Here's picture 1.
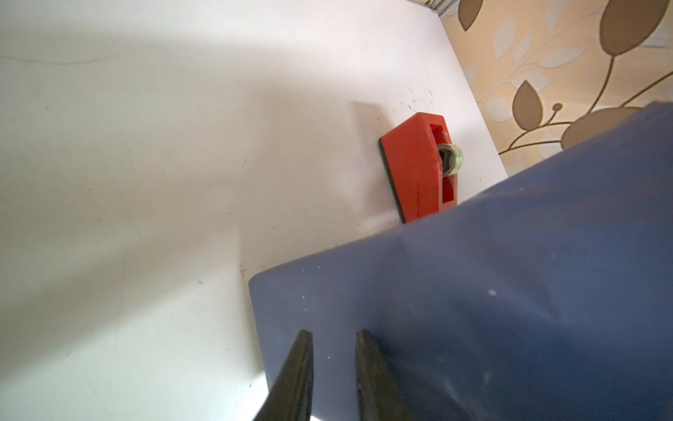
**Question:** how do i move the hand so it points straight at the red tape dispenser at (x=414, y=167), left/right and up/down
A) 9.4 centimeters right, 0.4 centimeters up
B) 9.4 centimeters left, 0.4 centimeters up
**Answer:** A

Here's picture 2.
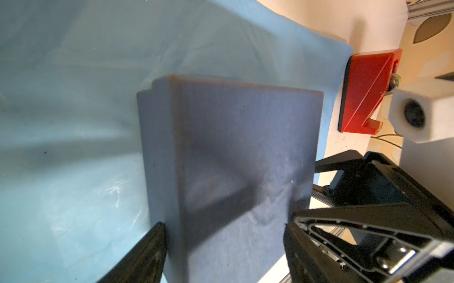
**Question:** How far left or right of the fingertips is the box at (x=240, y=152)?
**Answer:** 0.8 centimeters right.

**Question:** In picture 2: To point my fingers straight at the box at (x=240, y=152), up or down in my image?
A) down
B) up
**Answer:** B

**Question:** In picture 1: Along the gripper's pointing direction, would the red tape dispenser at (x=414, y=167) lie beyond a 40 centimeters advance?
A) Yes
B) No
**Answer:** B

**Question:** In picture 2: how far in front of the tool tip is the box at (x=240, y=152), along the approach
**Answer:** 1.9 centimeters.

